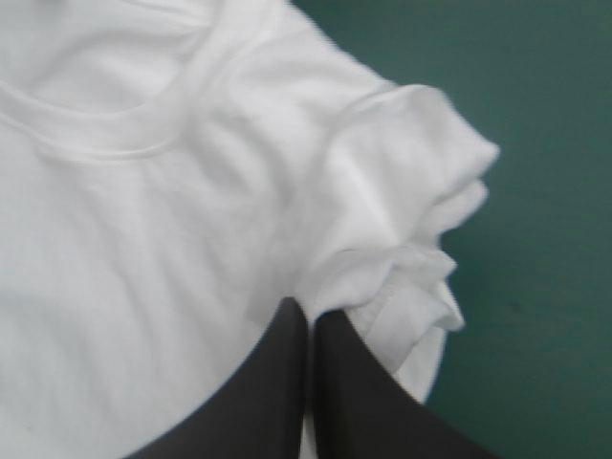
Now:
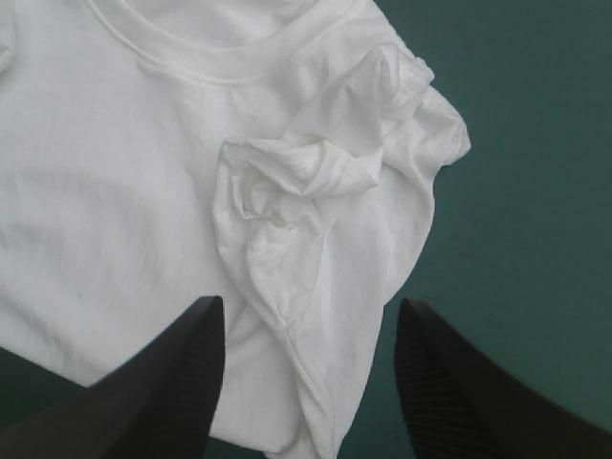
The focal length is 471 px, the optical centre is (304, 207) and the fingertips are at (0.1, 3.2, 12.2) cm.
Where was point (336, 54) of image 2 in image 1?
[250, 95]
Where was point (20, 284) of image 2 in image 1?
out of view
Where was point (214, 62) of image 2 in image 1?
[115, 132]
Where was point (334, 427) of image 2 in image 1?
out of view
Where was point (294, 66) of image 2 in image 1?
[200, 121]
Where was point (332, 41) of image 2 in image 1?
[238, 80]
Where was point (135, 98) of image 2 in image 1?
[38, 192]
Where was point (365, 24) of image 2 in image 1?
[281, 46]
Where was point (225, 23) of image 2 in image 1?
[112, 78]
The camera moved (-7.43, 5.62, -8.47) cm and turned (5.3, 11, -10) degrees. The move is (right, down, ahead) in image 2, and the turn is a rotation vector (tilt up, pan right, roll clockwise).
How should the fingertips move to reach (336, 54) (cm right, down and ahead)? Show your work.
In image 1: (250, 95)
Lens distortion: small
With the camera's turn undone = (250, 95) rotated by (-5.3, -11, 10) degrees = (175, 121)
Parallax in x = 175 − 336 = -161 px
Pixels from centre = 175 − 304 = -129 px
Depth = (focal length × move right − pixels from centre × move ahead) / parallax = (471 × (-7.43) − (-129) × (-8.47)) / (-161) = (-3499.53 − 1092.63) / (-161) = -4592.16 / (-161) = 28.5 cm
Right of the camera = (x − centre x) × depth / focal length = (336 − 304) × 28.5 / 471 = 1.9 cm
Down from the camera = (y − centre y) × depth / focal length = (54 − 207) × 28.5 / 471 = -9.3 cm
From the fingertips = (right, down, depth) − fingertips = (1.9, -9.3, 28.5) − (0.1, 3.2, 12.2) = (1.8, -12.5, 16.3) cm
If I closed now, would that point be between the fingertips? no
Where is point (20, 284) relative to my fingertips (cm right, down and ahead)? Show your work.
In image 1: out of view, so can't triangulate
Estimated depth ≈ 30.1 cm
Right of the camera ≈ -17.9 cm
Down from the camera ≈ 4.9 cm
From the fingertips = (right, down, depth) − fingertips = (-17.9, 4.9, 30.1) − (0.1, 3.2, 12.2) = (-18.0, 1.7, 17.9) cm
If I closed now, would that point be between the fingertips? no
